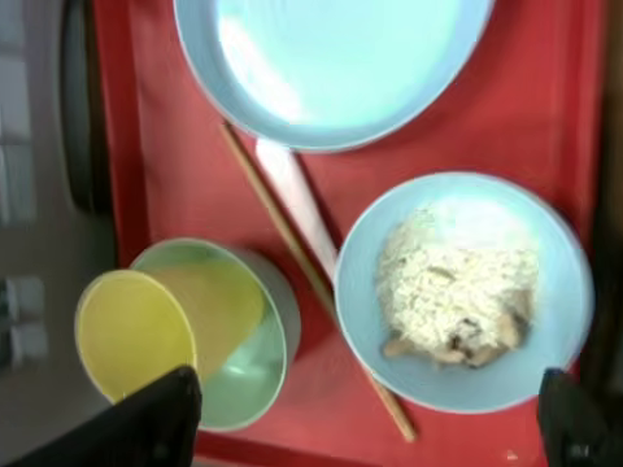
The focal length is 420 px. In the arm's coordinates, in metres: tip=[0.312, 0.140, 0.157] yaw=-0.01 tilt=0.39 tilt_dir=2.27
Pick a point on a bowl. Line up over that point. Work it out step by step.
Bowl: pixel (462, 292)
Going straight down, the gripper lands at: (438, 258)
Gap right in the image ≈ 0.014 m
Gap up in the image ≈ -0.019 m
Image right, in the arm's axes = (cos(yaw), sin(yaw)) = (cos(-0.01), sin(-0.01)) = (1.000, -0.010)
Image up, in the arm's axes = (-sin(yaw), cos(yaw)) = (0.010, 1.000)
Move = gap right × image right + gap up × image up = 0.014 × (1.000, -0.010) + (-0.019) × (0.010, 1.000) = (0.014, -0.019) m
Goal = tip + move = (0.312, 0.140) + (0.014, -0.019) = (0.326, 0.121) m
Distance to move = √(0.014² + (-0.019)²) = 0.024 m
Lined up already (within 0.02 m)? 0.024 ≥ 0.02, so no
